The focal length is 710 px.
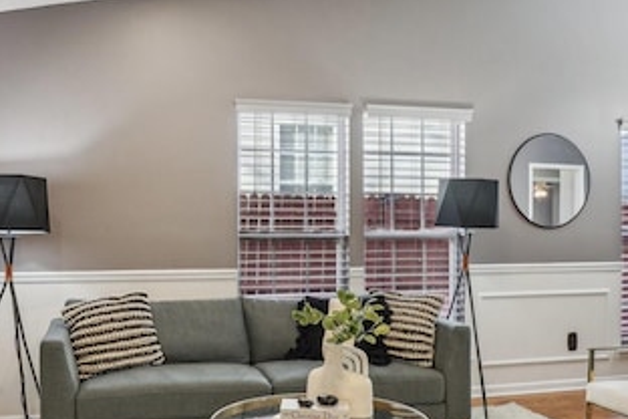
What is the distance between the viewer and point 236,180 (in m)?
4.80

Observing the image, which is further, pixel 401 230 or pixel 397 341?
pixel 401 230

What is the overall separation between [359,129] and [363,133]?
0.04 metres

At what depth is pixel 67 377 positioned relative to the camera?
3.41m

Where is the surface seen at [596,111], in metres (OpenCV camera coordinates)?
(2.18, -0.75, 5.66)

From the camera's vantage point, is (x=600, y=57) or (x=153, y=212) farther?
(x=600, y=57)

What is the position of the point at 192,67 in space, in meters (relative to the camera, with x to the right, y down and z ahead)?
(-0.82, -0.95, 4.73)

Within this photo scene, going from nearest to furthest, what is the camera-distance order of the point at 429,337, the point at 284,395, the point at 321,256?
the point at 284,395 → the point at 429,337 → the point at 321,256

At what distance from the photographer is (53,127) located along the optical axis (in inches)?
176

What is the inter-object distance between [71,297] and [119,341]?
0.78 meters

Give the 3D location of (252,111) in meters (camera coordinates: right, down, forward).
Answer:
(-0.43, -0.67, 4.85)

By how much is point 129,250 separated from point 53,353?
49.7 inches

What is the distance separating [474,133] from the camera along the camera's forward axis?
5.33 meters

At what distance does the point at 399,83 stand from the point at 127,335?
2.65 metres

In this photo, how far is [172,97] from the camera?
469 cm

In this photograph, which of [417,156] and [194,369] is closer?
[194,369]

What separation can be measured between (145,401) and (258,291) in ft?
4.86

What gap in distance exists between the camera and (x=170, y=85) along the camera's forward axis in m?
4.69

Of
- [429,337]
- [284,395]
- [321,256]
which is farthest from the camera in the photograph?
[321,256]

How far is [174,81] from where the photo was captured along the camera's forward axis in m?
4.69

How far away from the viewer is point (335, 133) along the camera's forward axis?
5.05 meters

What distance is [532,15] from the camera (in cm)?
549

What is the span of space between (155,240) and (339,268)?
51.7 inches
